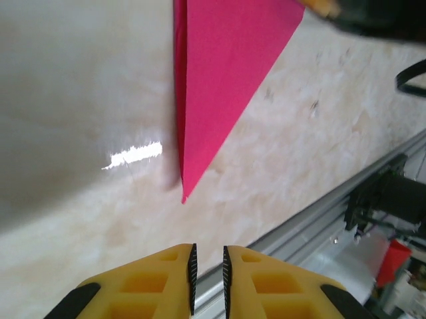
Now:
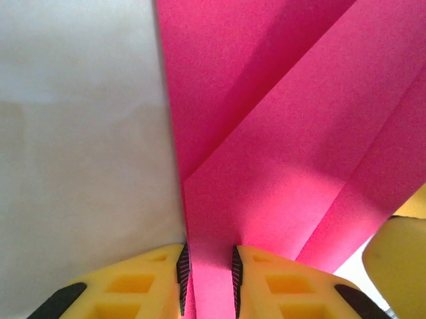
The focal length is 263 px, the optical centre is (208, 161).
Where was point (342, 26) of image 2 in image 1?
out of view
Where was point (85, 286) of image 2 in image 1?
on the gripper
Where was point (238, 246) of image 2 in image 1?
on the gripper
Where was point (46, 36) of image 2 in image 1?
out of view
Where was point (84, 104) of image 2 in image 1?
out of view
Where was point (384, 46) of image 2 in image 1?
out of view
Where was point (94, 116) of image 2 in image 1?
out of view
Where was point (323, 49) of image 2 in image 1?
out of view
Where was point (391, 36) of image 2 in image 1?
out of view
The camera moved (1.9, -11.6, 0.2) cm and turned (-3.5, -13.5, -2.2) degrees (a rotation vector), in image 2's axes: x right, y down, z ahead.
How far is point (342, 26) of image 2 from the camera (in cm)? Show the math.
Same point in image 1: out of view, so can't triangulate
Depth by eye ~ 6.7 cm
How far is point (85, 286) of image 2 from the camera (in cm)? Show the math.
Same point in image 1: it moves with the camera, so can't triangulate
Depth by eye ~ 6.2 cm
